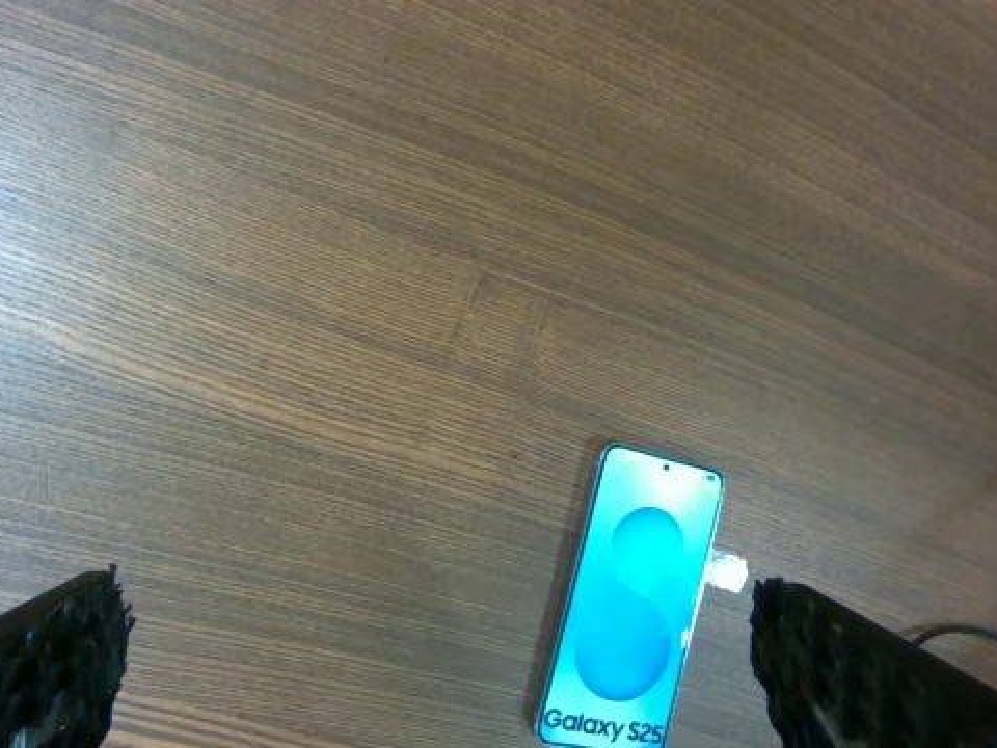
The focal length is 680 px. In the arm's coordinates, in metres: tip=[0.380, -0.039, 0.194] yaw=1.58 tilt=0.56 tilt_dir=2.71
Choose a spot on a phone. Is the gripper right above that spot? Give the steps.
Phone: pixel (655, 497)
Going straight down, the gripper lands at: (327, 473)
Gap right in the picture ≈ 0.159 m
Gap up in the picture ≈ -0.013 m
Picture right, in the arm's axes = (cos(yaw), sin(yaw)) = (cos(1.58), sin(1.58)) = (-0.009, 1.000)
Picture up, in the arm's axes = (-sin(yaw), cos(yaw)) = (-1.000, -0.009)
Move = gap right * picture right + gap up * picture up = 0.159 * (-0.009, 1.000) + (-0.013) * (-1.000, -0.009) = (0.012, 0.159) m
New position = tip + move = (0.380, -0.039) + (0.012, 0.159) = (0.392, 0.120) m
Distance to move = sqrt(0.012^2 + 0.159^2) = 0.159 m
Lined up (within 0.02 m)? 0.159 >= 0.02, so no
